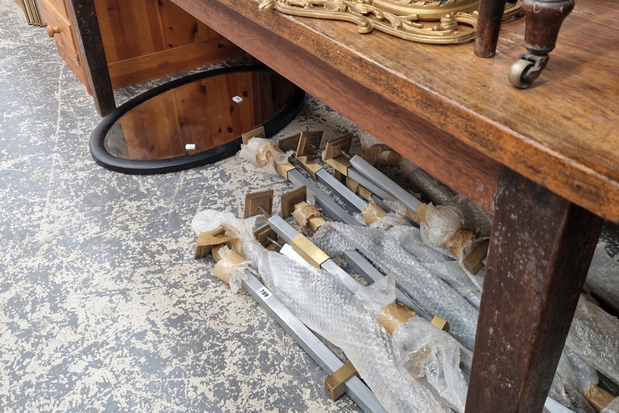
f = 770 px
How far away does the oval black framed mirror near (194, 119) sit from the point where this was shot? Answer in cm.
approx. 250 cm
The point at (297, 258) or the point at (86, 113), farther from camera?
the point at (86, 113)
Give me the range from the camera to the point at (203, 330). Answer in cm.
approx. 169 cm
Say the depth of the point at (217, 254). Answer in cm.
approx. 187 cm
